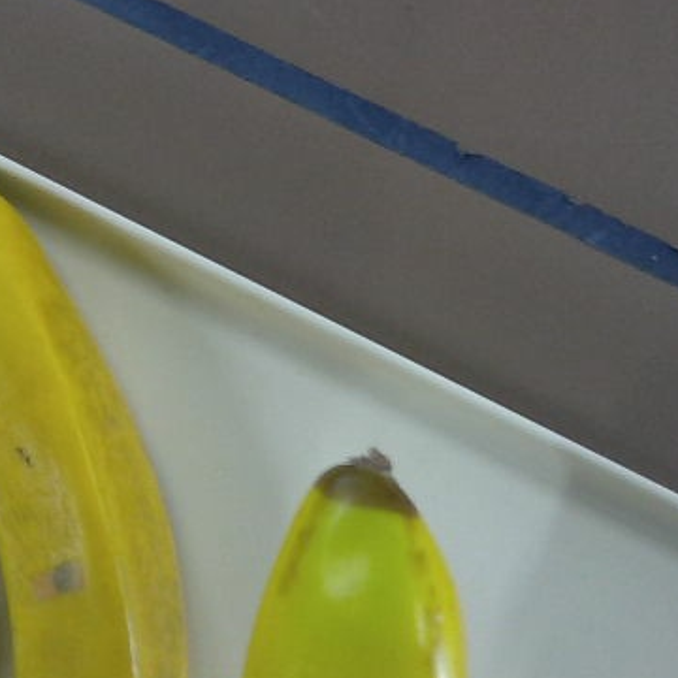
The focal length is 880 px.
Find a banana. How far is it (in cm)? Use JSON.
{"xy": [356, 643], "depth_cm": 13.5}
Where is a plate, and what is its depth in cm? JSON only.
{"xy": [631, 614], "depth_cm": 21.4}
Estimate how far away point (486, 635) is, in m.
0.215
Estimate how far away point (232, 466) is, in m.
0.223
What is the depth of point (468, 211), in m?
0.232
